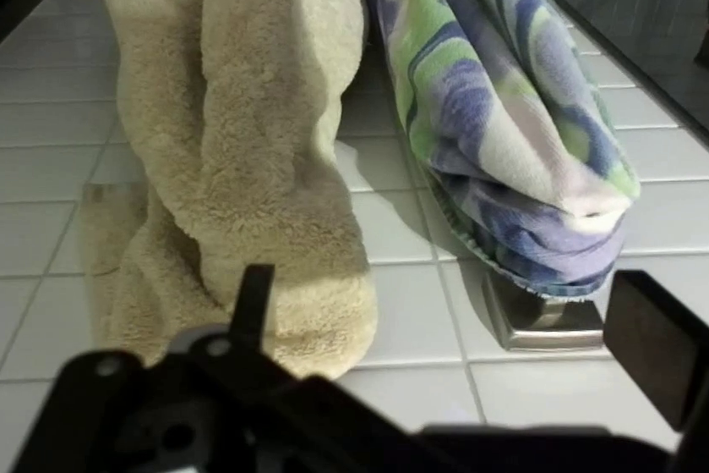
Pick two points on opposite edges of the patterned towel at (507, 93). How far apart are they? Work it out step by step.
Real span ≈ 10.6 cm
Endpoints: (405, 139), (580, 62)
Span in pixels = √((580 − 405)² + (139 − 62)²) = 191 px
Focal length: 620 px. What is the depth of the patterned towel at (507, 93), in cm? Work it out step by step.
Depth = focal length × real span ÷ span in pixels = 620 × 10.6 ÷ 191 = 34.4 cm
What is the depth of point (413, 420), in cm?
27.7
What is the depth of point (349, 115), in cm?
50.2
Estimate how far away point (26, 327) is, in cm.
31.8
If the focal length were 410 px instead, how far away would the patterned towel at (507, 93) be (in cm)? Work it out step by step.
Depth = focal length × real span ÷ span in pixels = 410 × 10.6 ÷ 191 = 22.8 cm
